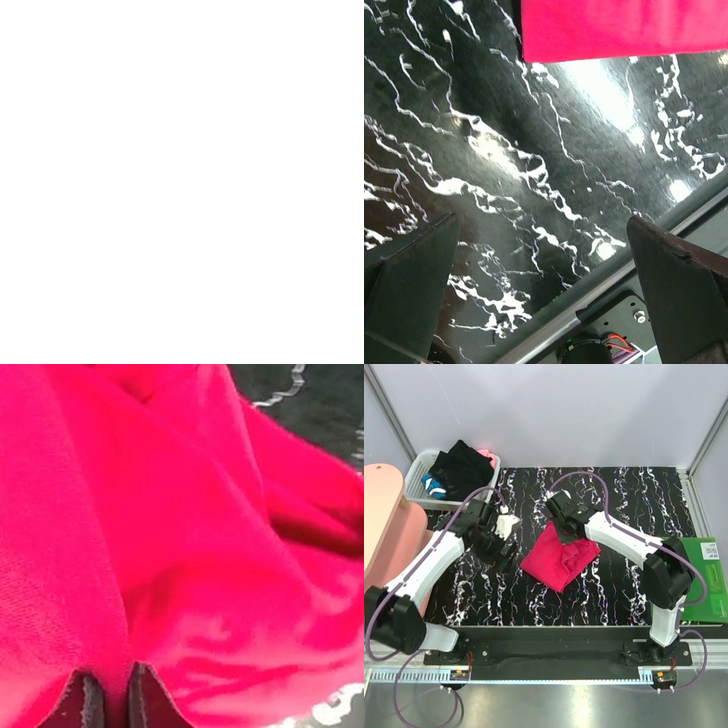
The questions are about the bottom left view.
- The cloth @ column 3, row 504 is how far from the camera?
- 14.4 cm
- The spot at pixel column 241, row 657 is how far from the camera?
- 19.6 cm
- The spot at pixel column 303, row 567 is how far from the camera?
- 20.4 cm
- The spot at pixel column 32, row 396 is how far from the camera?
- 15.1 cm
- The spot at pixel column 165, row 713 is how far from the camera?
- 10.8 cm
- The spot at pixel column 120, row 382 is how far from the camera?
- 18.6 cm
